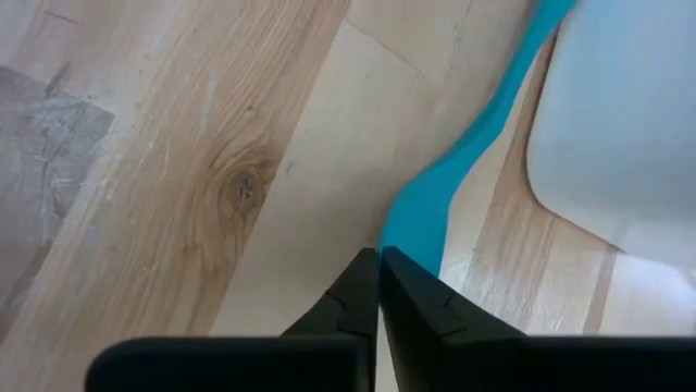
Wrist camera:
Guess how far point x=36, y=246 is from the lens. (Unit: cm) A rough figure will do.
8 centimeters

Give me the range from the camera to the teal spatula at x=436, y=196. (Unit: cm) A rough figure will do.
13 centimeters

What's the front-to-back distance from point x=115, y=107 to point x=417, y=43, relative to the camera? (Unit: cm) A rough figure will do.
4 centimeters

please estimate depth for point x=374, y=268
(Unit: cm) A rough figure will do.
9 centimeters

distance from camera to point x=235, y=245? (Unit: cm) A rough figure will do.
10 centimeters

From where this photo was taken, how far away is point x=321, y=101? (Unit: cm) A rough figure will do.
11 centimeters

